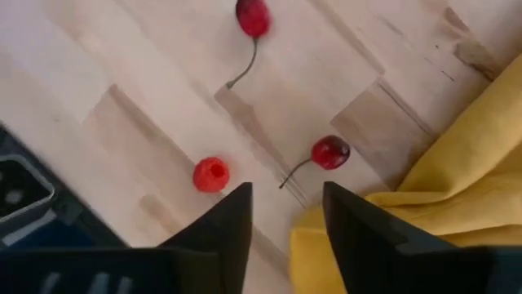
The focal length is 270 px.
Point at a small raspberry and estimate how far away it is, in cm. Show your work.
Pixel: (211, 173)
Edge pixels: (192, 175), (229, 175)
Apparent size = 229 - 192 = 37 px
True size ≈ 2.3 cm
Distance from the camera = focal length · true size / apparent size = 270 · 2.3 / 37 = 16.8 cm
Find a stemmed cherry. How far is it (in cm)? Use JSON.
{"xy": [328, 153], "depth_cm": 15.2}
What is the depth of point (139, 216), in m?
0.21
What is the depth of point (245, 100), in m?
0.17
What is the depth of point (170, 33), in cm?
16.9
